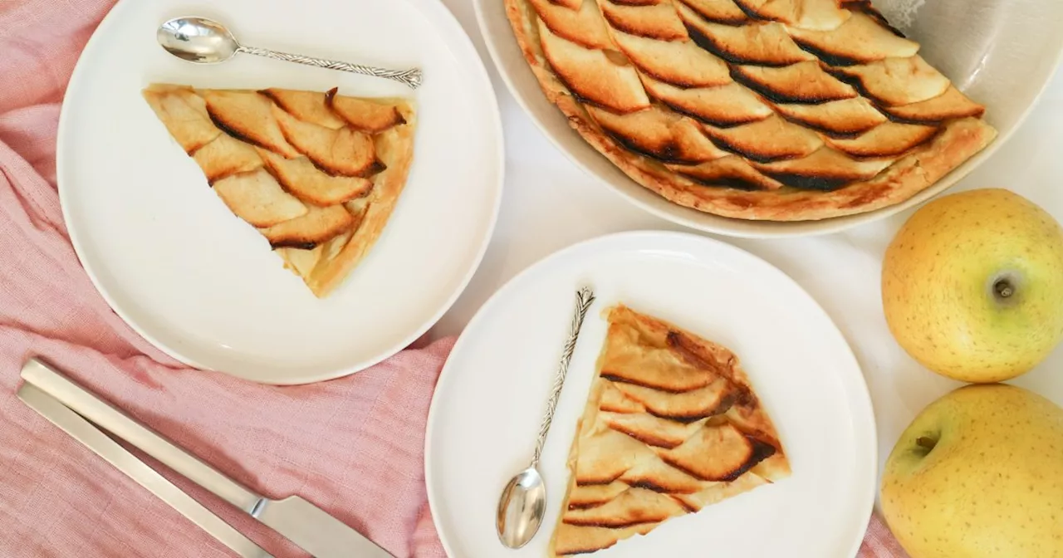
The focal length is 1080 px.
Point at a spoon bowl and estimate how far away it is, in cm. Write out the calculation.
Pixel: (521, 508)
Endpoints: (511, 547), (532, 467)
Apparent size = √((532 − 511)² + (547 − 467)²) = 83 px
Physical size ≈ 3.7 cm
Distance = focal length × physical size / apparent size = 1080 × 3.7 / 83 = 48.1 cm
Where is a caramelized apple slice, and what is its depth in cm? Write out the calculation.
Pixel: (658, 134)
Endpoints: (588, 112), (725, 153)
Apparent size = √((725 − 588)² + (153 − 112)²) = 143 px
Physical size ≈ 5.8 cm
Distance = focal length × physical size / apparent size = 1080 × 5.8 / 143 = 43.8 cm
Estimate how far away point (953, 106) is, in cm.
42.6
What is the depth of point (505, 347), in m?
0.477
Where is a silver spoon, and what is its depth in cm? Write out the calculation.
Pixel: (226, 46)
Endpoints: (155, 34), (418, 79)
Apparent size = √((418 − 155)² + (79 − 34)²) = 267 px
Physical size ≈ 11.8 cm
Distance = focal length × physical size / apparent size = 1080 × 11.8 / 267 = 47.7 cm
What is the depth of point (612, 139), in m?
0.438
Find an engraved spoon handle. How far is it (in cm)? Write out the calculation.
Pixel: (564, 368)
Endpoints: (534, 467), (587, 287)
Apparent size = √((587 − 534)² + (467 − 287)²) = 188 px
Physical size ≈ 8.3 cm
Distance = focal length × physical size / apparent size = 1080 × 8.3 / 188 = 47.7 cm
